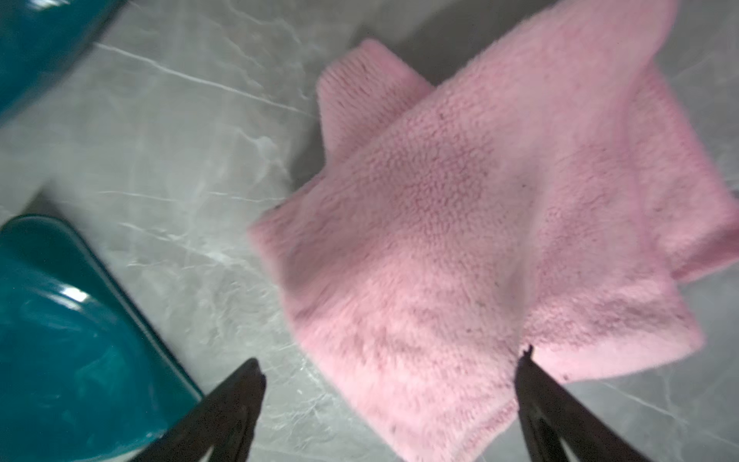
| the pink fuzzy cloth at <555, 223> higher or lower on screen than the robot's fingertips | higher |
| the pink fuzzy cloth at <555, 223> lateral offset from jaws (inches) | right 3 |
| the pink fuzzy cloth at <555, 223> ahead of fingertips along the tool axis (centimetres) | 4 |
